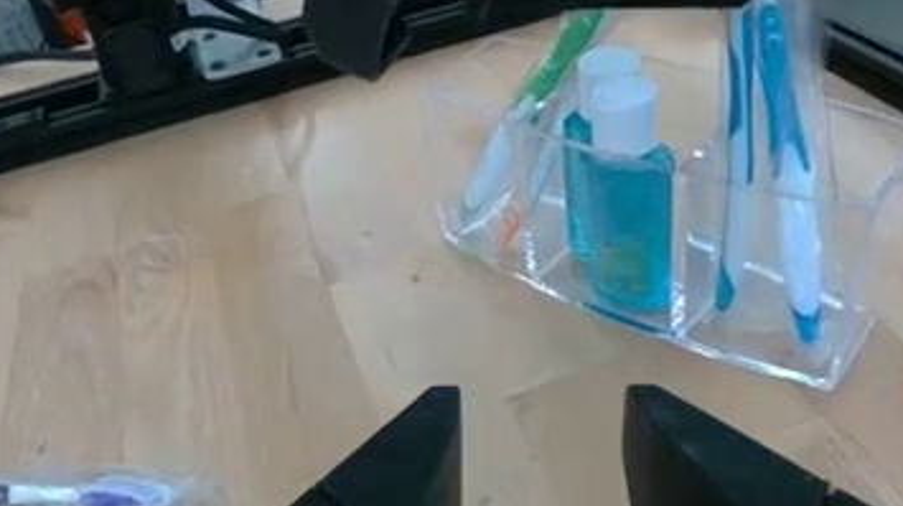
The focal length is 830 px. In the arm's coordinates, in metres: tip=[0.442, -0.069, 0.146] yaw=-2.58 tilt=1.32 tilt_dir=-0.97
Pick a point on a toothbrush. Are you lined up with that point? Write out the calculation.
Toothbrush: pixel (120, 497)
Spot straight below the gripper: below the image
Error right in the image ≈ -0.149 m
Error up in the image ≈ 0.105 m
Image right, in the arm's axes = (cos(yaw), sin(yaw)) = (cos(-2.58), sin(-2.58)) = (-0.846, -0.533)
Image up, in the arm's axes = (-sin(yaw), cos(yaw)) = (0.533, -0.846)
Move = error right · image right + error up · image up = -0.149 · (-0.846, -0.533) + 0.105 · (0.533, -0.846) = (0.182, -0.009) m
Goal = tip + move = (0.442, -0.069) + (0.182, -0.009) = (0.624, -0.078) m
Distance to move = √(0.182² + (-0.009)²) = 0.182 m
Lined up (within 0.02 m)? 0.182 ≥ 0.02, so no
